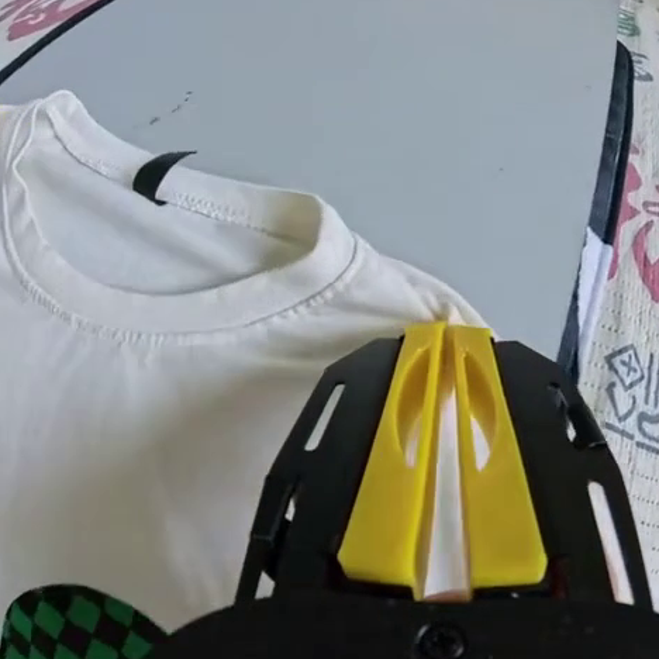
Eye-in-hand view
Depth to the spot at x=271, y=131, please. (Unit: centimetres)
32.2 cm.
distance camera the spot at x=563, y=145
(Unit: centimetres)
36.6 cm.
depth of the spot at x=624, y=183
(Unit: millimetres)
370 mm.
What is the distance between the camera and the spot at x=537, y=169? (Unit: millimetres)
344 mm.
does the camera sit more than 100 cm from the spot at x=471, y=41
Nope.
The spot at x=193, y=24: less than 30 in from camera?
Yep.
